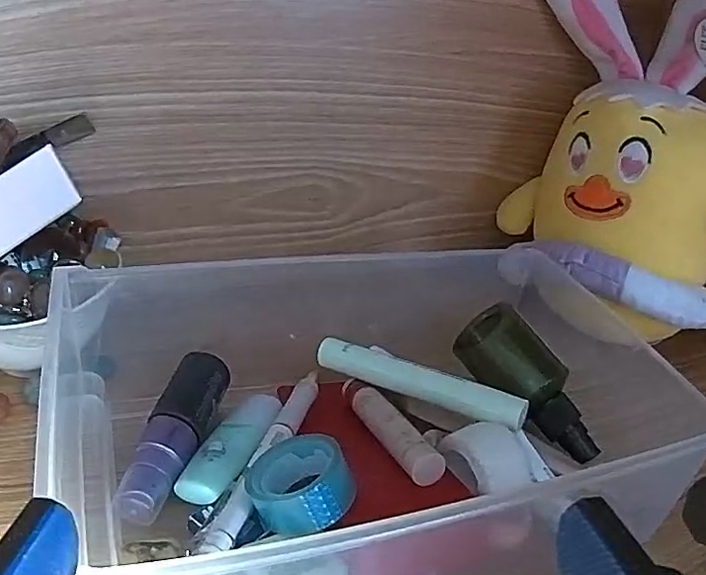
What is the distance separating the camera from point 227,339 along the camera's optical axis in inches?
11.55

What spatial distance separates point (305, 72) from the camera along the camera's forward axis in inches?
14.23

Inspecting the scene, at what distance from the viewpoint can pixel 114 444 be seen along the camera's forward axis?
26.2cm

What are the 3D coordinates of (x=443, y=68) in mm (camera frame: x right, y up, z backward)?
(63, 150, -395)

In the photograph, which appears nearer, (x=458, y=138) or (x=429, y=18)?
(x=429, y=18)

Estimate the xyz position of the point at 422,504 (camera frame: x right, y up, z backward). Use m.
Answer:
(0.028, -0.083, -0.223)

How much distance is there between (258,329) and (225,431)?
0.059m

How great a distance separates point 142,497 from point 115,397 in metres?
0.082

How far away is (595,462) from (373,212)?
0.229 metres

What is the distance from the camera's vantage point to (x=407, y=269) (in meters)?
0.310

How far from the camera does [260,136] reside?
37.0 centimetres

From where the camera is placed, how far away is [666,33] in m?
0.379

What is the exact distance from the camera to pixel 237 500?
0.219 metres

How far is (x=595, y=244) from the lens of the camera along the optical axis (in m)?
0.358

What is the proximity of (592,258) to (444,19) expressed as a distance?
183mm

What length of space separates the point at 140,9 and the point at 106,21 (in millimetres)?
21

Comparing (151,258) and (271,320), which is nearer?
(271,320)

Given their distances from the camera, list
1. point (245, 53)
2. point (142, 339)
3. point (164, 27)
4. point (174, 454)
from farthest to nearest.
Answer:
point (245, 53) > point (164, 27) > point (142, 339) > point (174, 454)

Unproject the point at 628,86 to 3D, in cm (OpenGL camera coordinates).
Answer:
(18.7, 13.8, -36.6)

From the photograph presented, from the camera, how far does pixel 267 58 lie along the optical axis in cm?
34.8

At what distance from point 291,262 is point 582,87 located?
0.303m

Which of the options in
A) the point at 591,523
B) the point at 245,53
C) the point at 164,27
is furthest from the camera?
the point at 245,53

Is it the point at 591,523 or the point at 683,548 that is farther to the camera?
the point at 683,548
